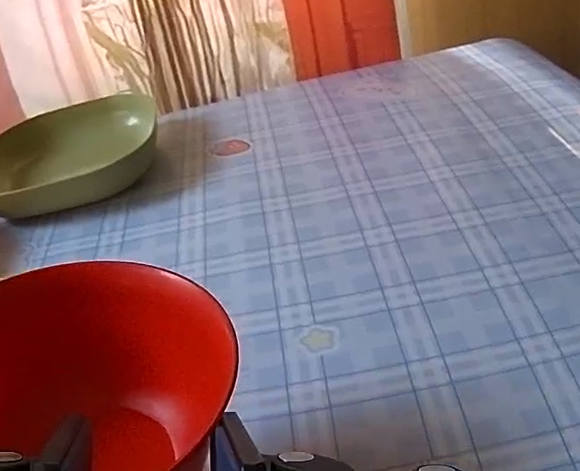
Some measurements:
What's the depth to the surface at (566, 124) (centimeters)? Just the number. 41.9
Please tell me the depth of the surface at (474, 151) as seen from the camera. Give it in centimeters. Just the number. 41.2
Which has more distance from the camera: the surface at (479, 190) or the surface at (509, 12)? surface at (509, 12)
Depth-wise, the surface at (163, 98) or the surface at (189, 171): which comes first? surface at (189, 171)
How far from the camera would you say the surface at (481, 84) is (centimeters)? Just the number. 49.6
